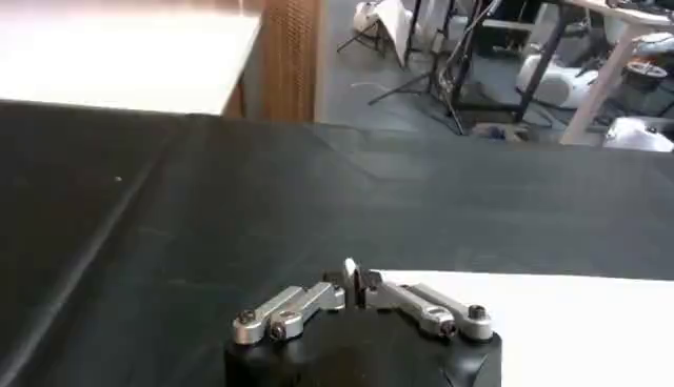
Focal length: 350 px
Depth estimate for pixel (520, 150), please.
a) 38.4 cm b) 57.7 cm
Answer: a) 38.4 cm
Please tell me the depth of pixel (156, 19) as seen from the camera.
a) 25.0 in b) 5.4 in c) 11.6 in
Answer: a) 25.0 in
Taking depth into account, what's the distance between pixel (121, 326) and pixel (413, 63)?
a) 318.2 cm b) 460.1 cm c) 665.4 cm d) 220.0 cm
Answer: a) 318.2 cm
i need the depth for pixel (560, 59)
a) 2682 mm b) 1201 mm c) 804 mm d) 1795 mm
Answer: a) 2682 mm
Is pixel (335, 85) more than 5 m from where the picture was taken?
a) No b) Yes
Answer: a) No
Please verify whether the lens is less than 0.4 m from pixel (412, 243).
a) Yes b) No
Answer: a) Yes
